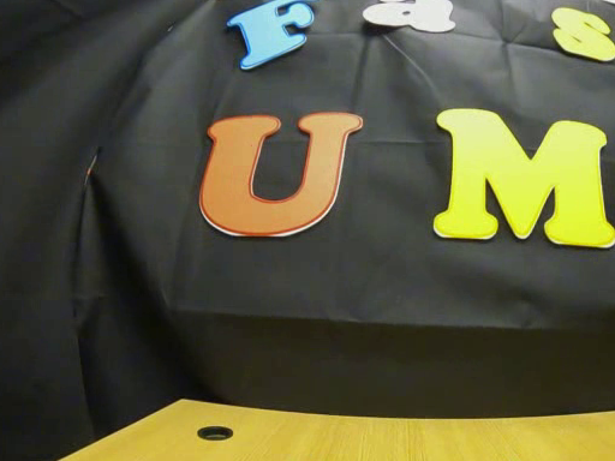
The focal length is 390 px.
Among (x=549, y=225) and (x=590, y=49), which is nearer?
(x=549, y=225)

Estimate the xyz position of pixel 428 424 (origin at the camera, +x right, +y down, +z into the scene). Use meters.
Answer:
(0.175, 0.340, 0.494)

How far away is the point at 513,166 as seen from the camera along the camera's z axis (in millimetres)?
634

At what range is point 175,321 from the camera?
640 millimetres

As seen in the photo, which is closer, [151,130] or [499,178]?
[499,178]

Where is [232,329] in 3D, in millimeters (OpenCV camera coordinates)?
(-134, 182, 626)

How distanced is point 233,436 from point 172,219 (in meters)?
0.438

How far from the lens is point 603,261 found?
536mm

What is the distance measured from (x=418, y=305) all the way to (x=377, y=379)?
0.514ft

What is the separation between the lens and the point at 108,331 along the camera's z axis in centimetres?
61.8

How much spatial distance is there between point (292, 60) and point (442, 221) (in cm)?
54.6

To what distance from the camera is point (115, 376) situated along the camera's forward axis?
0.600 meters

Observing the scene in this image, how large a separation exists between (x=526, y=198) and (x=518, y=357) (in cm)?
33.0

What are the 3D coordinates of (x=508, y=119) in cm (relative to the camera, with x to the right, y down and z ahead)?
(37.6, -27.7, 66.6)

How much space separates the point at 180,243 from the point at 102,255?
0.539 ft

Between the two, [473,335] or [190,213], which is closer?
[473,335]

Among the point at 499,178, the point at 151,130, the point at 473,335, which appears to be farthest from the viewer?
the point at 151,130

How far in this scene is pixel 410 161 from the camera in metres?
0.675

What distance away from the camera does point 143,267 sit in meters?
0.654

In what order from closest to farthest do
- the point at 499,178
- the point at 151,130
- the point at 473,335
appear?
the point at 473,335 → the point at 499,178 → the point at 151,130

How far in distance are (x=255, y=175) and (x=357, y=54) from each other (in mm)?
391

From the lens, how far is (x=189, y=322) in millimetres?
638

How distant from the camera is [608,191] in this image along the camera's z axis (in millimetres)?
577
